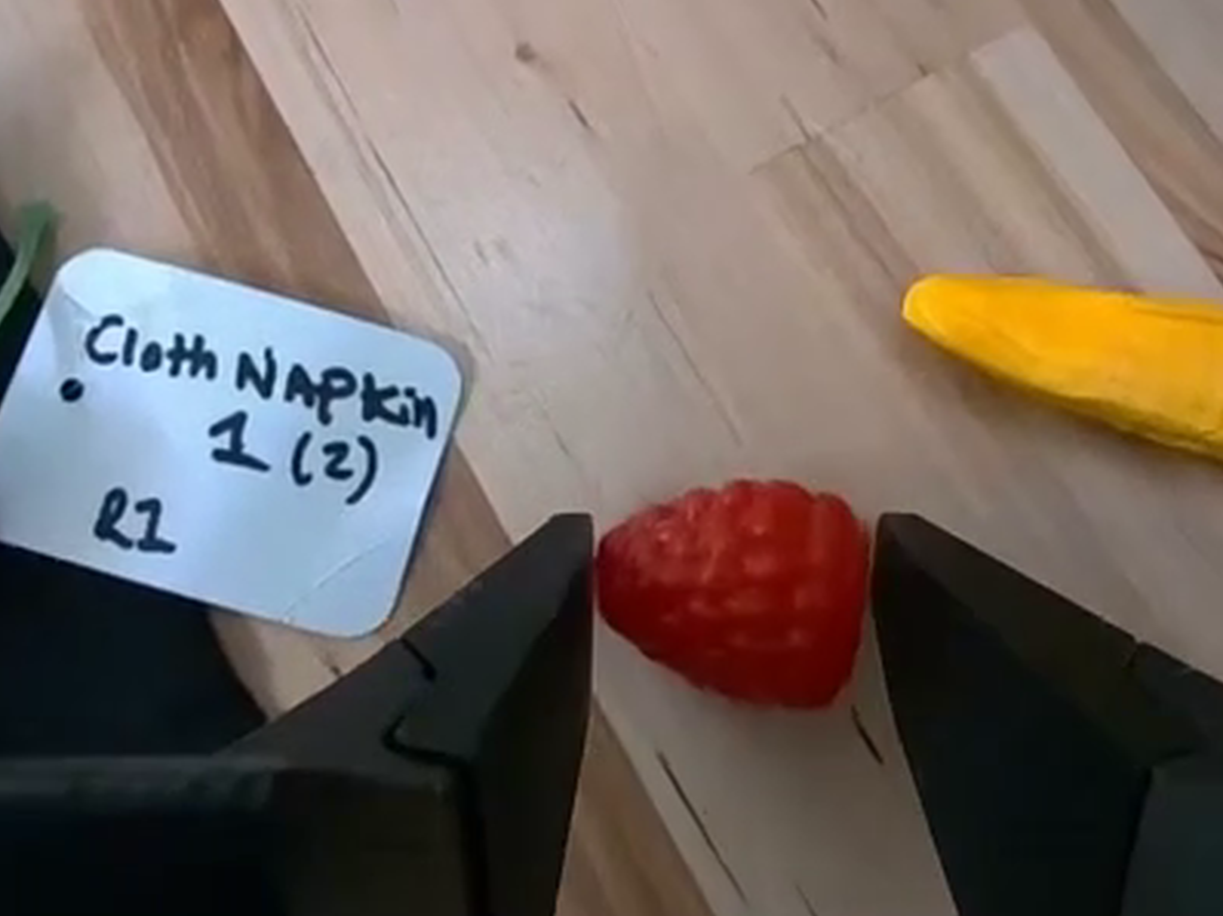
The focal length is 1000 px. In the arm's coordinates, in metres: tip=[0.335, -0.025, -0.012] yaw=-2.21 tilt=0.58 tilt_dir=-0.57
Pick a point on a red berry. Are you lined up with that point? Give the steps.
Red berry: at (729, 594)
Where the gripper would land: (752, 566)
Error right in the image ≈ -0.003 m
Error up in the image ≈ -0.003 m
Image right, in the arm's axes = (cos(yaw), sin(yaw)) = (cos(-2.21), sin(-2.21)) = (-0.597, -0.803)
Image up, in the arm's axes = (-sin(yaw), cos(yaw)) = (0.803, -0.597)
Move = error right * image right + error up * image up = -0.003 * (-0.597, -0.803) + (-0.003) * (0.803, -0.597) = (-0.001, 0.004) m
Target = tip + move = (0.335, -0.025) + (-0.001, 0.004) = (0.334, -0.021) m
Length of the move = sqrt((-0.001)^2 + 0.004^2) = 0.004 m
Lined up (within 0.02 m)? 0.004 < 0.02, so yes
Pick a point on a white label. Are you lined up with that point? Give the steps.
White label: at (225, 447)
Where the gripper would land: (752, 566)
Error right in the image ≈ -0.060 m
Error up in the image ≈ 0.013 m
Image right, in the arm's axes = (cos(yaw), sin(yaw)) = (cos(-2.21), sin(-2.21)) = (-0.597, -0.803)
Image up, in the arm's axes = (-sin(yaw), cos(yaw)) = (0.803, -0.597)
Move = error right * image right + error up * image up = -0.060 * (-0.597, -0.803) + 0.013 * (0.803, -0.597) = (0.046, 0.040) m
Target = tip + move = (0.335, -0.025) + (0.046, 0.040) = (0.381, 0.015) m
Length of the move = sqrt(0.046^2 + 0.040^2) = 0.061 m
Lined up (within 0.02 m)? 0.061 >= 0.02, so no
